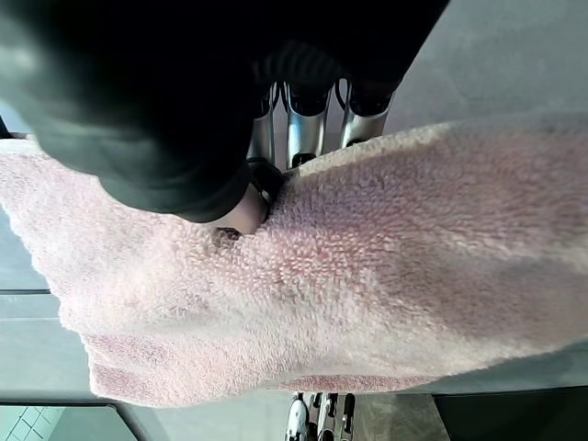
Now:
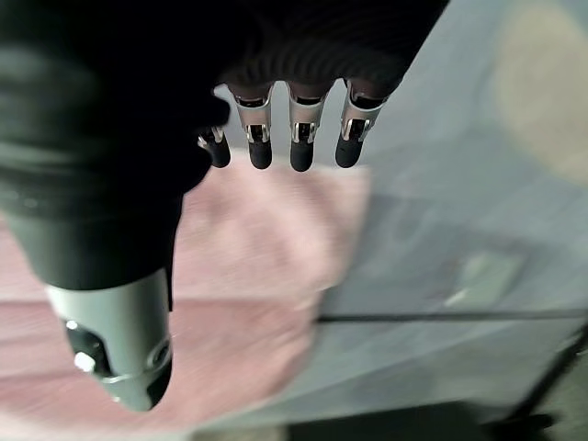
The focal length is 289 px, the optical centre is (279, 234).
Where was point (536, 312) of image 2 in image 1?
out of view
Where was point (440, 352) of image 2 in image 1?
out of view
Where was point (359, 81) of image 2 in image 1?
on the gripper
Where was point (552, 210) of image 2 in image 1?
out of view
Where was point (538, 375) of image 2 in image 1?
out of view
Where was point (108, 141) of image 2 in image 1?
on the gripper
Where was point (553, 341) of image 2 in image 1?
out of view
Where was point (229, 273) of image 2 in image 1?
hidden
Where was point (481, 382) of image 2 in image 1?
out of view
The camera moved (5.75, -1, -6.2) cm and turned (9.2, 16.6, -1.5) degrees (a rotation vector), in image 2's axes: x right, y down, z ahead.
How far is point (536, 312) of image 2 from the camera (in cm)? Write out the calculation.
In image 1: out of view, so can't triangulate
Depth ~ 50.3 cm
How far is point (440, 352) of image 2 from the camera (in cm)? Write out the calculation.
In image 1: out of view, so can't triangulate
Depth ~ 51.5 cm
